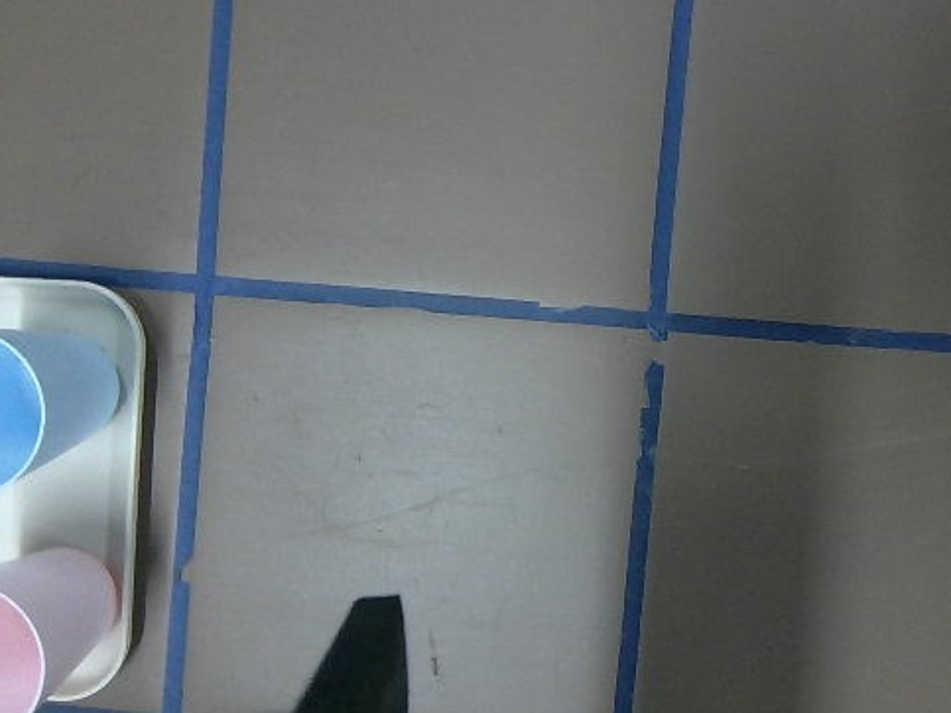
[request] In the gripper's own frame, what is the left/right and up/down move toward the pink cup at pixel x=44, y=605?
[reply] 275 millimetres to the left, 121 millimetres down
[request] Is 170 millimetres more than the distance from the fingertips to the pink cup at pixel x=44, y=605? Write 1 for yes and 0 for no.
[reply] 0
